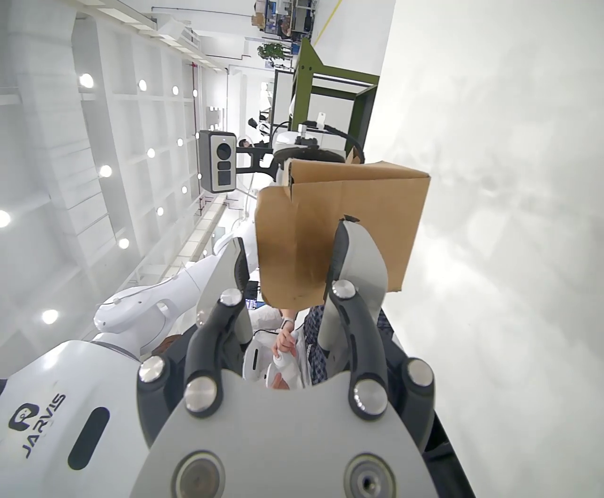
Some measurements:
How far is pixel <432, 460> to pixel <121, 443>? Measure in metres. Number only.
0.657
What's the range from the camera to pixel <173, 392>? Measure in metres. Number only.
0.063
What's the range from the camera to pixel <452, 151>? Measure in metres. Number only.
0.287
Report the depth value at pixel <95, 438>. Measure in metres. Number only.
0.239
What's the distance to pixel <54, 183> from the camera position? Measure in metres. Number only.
3.205
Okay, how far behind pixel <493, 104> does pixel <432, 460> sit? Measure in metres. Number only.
0.250
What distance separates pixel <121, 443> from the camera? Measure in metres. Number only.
0.253
